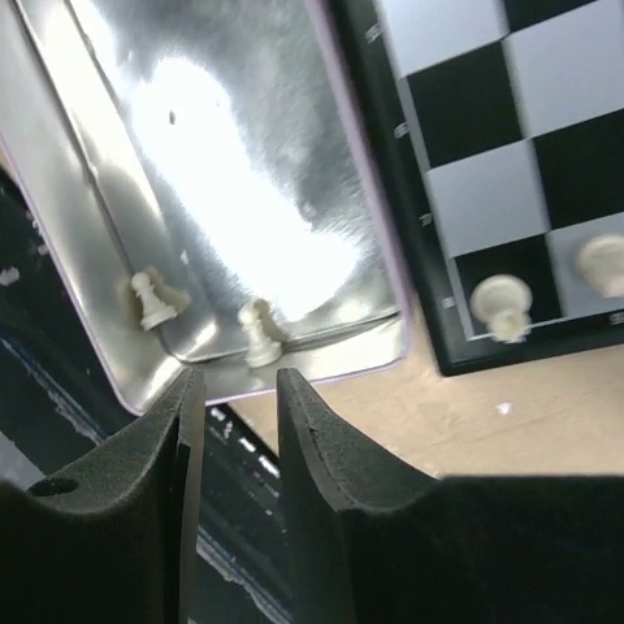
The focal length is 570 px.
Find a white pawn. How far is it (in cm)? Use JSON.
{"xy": [160, 311], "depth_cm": 24.4}
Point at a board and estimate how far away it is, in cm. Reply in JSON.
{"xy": [528, 96], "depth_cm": 17.4}
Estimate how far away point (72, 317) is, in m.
0.271
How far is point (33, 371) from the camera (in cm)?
28.3
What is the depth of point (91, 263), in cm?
22.8
